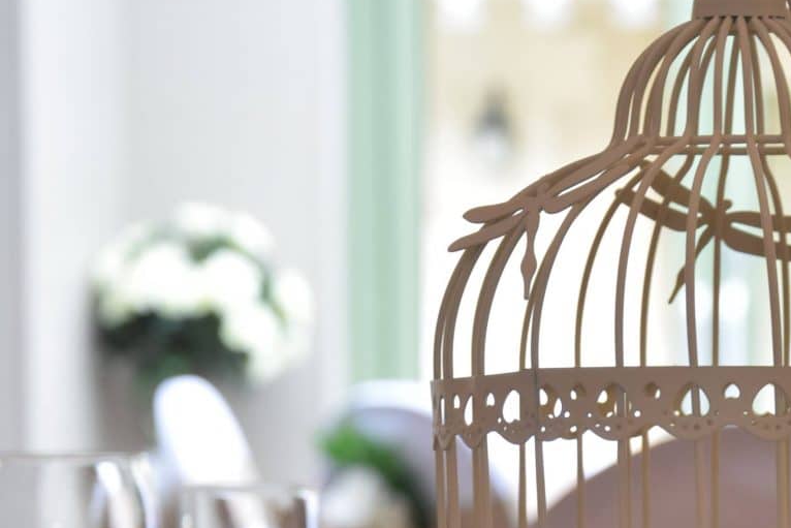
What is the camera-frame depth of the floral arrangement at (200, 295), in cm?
733.2
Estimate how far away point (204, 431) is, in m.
3.61
